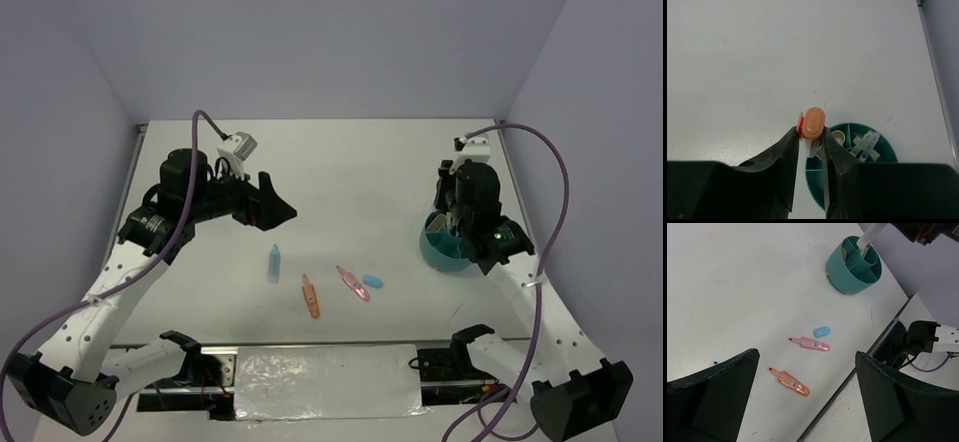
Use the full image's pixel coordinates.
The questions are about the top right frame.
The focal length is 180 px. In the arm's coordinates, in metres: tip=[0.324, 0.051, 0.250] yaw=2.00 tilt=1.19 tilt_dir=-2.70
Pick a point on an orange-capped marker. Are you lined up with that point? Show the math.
Orange-capped marker: pixel (812, 123)
Going straight down, the gripper lands at: (810, 131)
Gap right in the picture ≈ 0.004 m
Gap up in the picture ≈ -0.001 m
Picture right, in the arm's axes = (cos(yaw), sin(yaw)) = (cos(2.00), sin(2.00)) = (-0.416, 0.909)
Picture up, in the arm's axes = (-sin(yaw), cos(yaw)) = (-0.909, -0.416)
Move = gap right · picture right + gap up · picture up = 0.004 · (-0.416, 0.909) + (-0.001) · (-0.909, -0.416) = (-0.001, 0.004) m
New position = tip + move = (0.324, 0.051) + (-0.001, 0.004) = (0.323, 0.055) m
Distance to move = √((-0.001)² + 0.004²) = 0.004 m
Lined up (within 0.02 m)? 0.004 < 0.02, so yes
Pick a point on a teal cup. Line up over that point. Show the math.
Teal cup: pixel (893, 157)
Going straight down, the gripper lands at: (810, 131)
Gap right in the picture ≈ 0.123 m
Gap up in the picture ≈ -0.015 m
Picture right, in the arm's axes = (cos(yaw), sin(yaw)) = (cos(2.00), sin(2.00)) = (-0.416, 0.909)
Picture up, in the arm's axes = (-sin(yaw), cos(yaw)) = (-0.909, -0.416)
Move = gap right · picture right + gap up · picture up = 0.123 · (-0.416, 0.909) + (-0.015) · (-0.909, -0.416) = (-0.038, 0.118) m
New position = tip + move = (0.324, 0.051) + (-0.038, 0.118) = (0.286, 0.169) m
Distance to move = √((-0.038)² + 0.118²) = 0.124 m
Lined up to begin with (within 0.02 m)? 0.124 ≥ 0.02, so no
